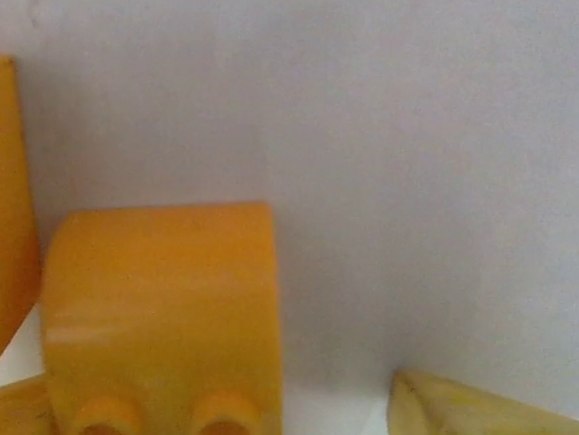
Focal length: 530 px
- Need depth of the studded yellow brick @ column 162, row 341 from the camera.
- 6.4 centimetres
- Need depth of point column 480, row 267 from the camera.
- 8.7 centimetres
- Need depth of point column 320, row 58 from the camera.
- 7.2 centimetres
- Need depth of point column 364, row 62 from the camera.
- 7.3 centimetres
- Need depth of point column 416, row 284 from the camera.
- 8.7 centimetres
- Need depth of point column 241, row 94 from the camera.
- 7.3 centimetres
